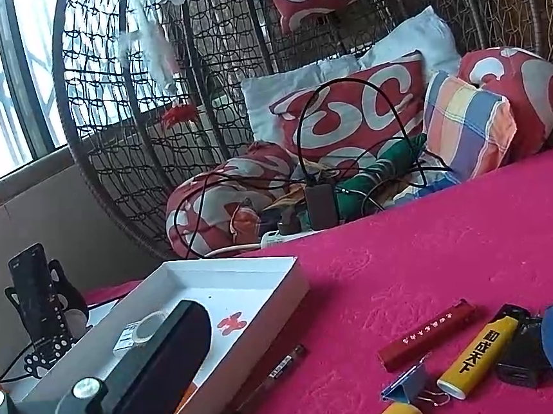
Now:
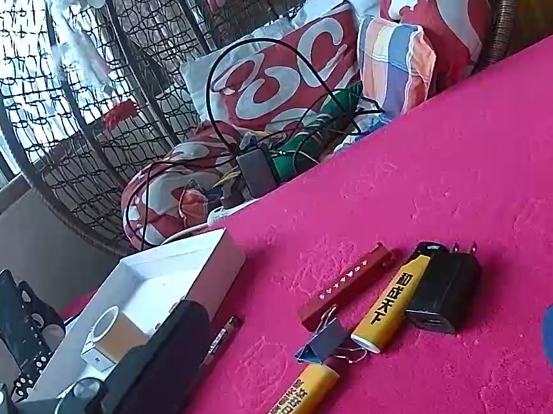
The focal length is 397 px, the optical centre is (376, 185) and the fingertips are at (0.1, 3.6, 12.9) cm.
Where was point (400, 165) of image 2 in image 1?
[475, 227]
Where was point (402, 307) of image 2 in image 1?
[489, 361]
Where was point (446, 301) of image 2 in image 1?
[533, 360]
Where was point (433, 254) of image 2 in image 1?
[519, 317]
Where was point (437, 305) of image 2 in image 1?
[525, 362]
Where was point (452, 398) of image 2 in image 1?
out of view
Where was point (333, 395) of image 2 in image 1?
out of view
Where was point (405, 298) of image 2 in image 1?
[493, 353]
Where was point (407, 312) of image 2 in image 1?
[496, 366]
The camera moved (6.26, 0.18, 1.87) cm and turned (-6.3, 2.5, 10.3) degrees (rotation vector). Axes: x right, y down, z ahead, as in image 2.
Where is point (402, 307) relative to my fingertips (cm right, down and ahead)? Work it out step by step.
Same point in image 1: (489, 361)
Lens distortion: too large to triangulate
Depth by eye ~ 22.1 cm
Right of the camera ~ 1.5 cm
Down from the camera ~ 7.0 cm
From the fingertips = (right, down, depth) - fingertips = (1.5, 7.0, 22.1) - (0.1, 3.6, 12.9) = (1.4, 3.4, 9.2) cm
Between the fingers? no
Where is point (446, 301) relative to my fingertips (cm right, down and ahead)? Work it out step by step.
Same point in image 1: (533, 360)
Lens distortion: too large to triangulate
Depth by eye ~ 19.6 cm
Right of the camera ~ 3.6 cm
Down from the camera ~ 6.0 cm
From the fingertips = (right, down, depth) - fingertips = (3.6, 6.0, 19.6) - (0.1, 3.6, 12.9) = (3.5, 2.4, 6.7) cm
Between the fingers? no
